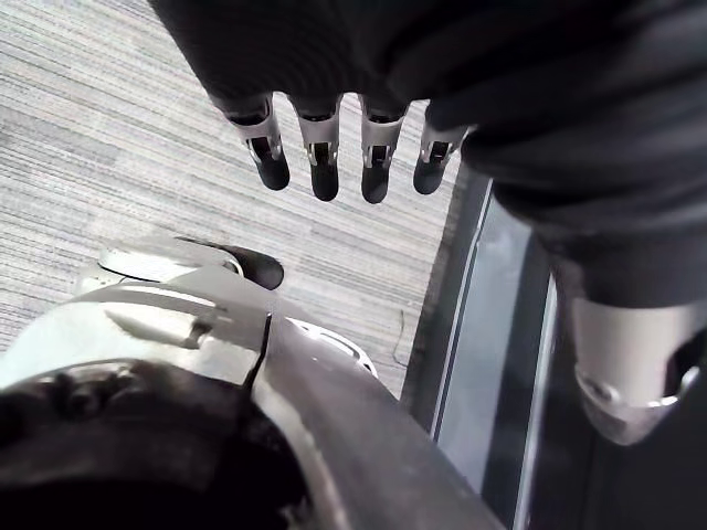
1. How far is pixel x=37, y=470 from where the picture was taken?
68 millimeters
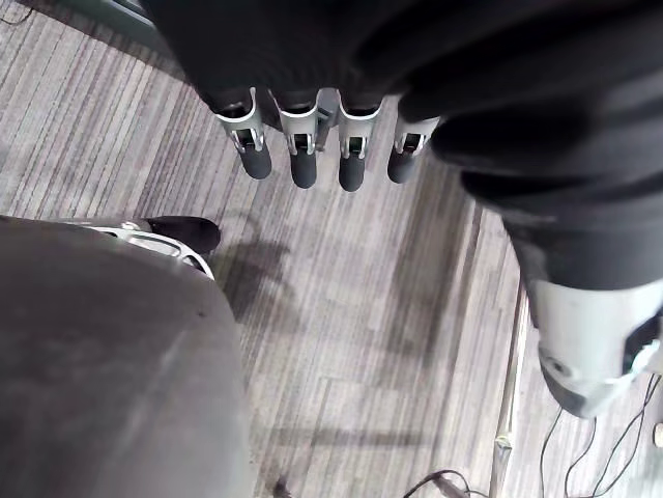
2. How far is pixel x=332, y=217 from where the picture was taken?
666 millimeters
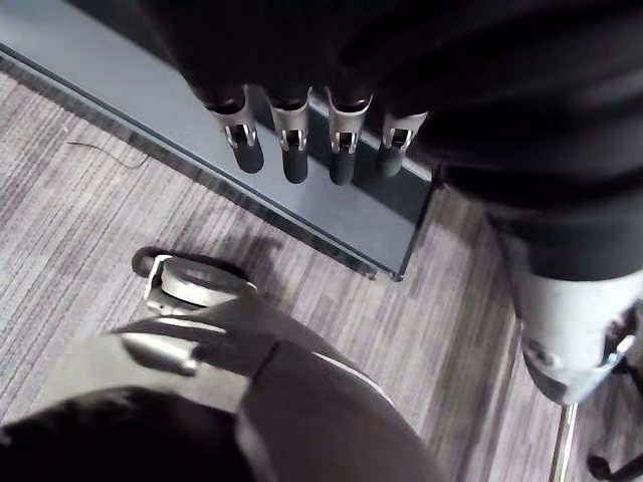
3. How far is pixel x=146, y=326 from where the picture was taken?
169 millimeters
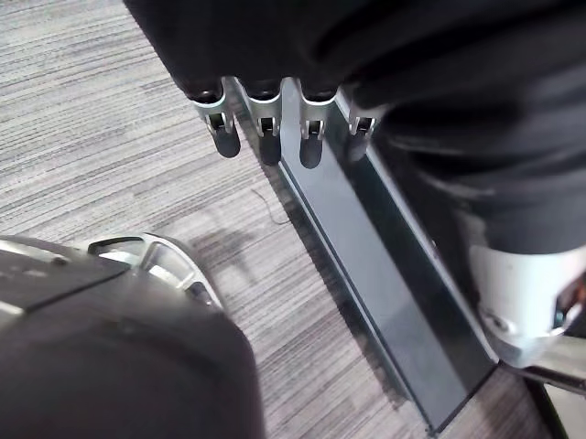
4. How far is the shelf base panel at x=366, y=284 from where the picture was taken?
513 millimeters
